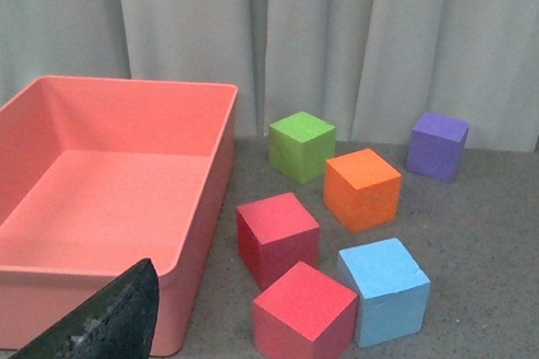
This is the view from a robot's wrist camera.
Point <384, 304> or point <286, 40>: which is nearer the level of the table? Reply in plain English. It's point <384, 304>.
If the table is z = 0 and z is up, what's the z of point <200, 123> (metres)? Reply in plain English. Its height is 0.053 meters.
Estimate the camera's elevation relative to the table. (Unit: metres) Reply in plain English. It's 0.350 meters up.
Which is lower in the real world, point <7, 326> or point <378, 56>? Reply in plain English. Point <7, 326> is lower.
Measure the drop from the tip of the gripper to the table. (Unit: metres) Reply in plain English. I'd estimate 0.279 meters.
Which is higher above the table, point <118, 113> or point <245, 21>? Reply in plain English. It's point <245, 21>.
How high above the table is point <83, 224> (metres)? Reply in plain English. Its height is 0.000 meters.
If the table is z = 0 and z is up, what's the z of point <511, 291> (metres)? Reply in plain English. Its height is 0.000 meters.
